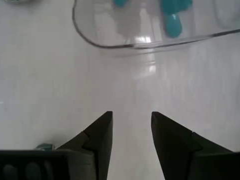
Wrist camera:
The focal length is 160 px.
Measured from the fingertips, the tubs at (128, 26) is 18 centimetres away.
